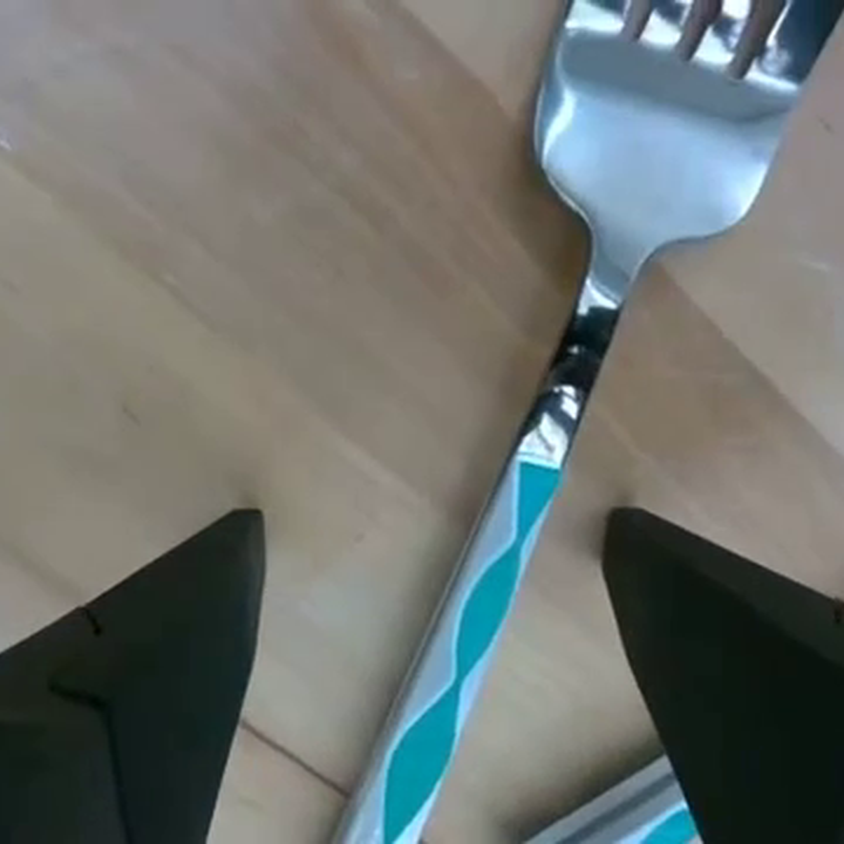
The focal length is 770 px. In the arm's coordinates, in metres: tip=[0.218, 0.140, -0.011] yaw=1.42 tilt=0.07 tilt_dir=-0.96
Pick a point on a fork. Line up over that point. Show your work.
Fork: pixel (575, 373)
Where the gripper would land: (452, 553)
Gap right in the image ≈ 0.014 m
Gap up in the image ≈ 0.028 m
Image right, in the arm's axes = (cos(yaw), sin(yaw)) = (cos(1.42), sin(1.42)) = (0.150, 0.989)
Image up, in the arm's axes = (-sin(yaw), cos(yaw)) = (-0.989, 0.150)
Move = gap right * image right + gap up * image up = 0.014 * (0.150, 0.989) + 0.028 * (-0.989, 0.150) = (-0.026, 0.018) m
New position = tip + move = (0.218, 0.140) + (-0.026, 0.018) = (0.192, 0.158) m
Length of the move = sqrt((-0.026)^2 + 0.018^2) = 0.032 m
Lined up to begin with (within 0.02 m)? 0.032 >= 0.02, so no
